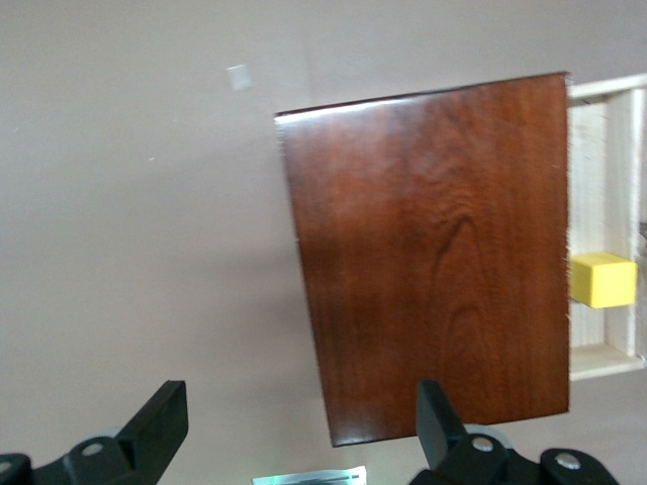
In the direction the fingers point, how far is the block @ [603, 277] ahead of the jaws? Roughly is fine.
Around 10 in forward.
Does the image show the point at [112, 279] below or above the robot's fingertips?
The point at [112, 279] appears above the robot's fingertips in the image.
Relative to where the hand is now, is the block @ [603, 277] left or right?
That's right.
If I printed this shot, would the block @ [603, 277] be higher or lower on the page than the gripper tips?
The block @ [603, 277] is higher in the shot.
